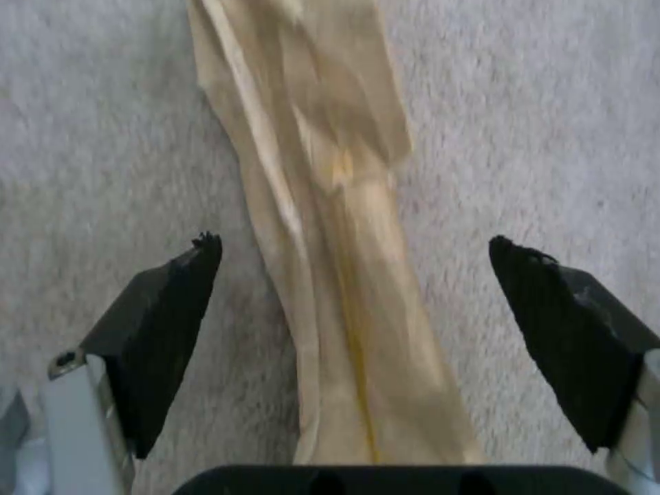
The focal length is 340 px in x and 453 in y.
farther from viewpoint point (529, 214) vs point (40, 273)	point (529, 214)
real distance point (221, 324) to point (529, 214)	17.4cm
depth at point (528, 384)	18.5cm
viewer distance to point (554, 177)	20.4cm
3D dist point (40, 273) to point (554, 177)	25.3cm
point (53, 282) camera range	10.9cm
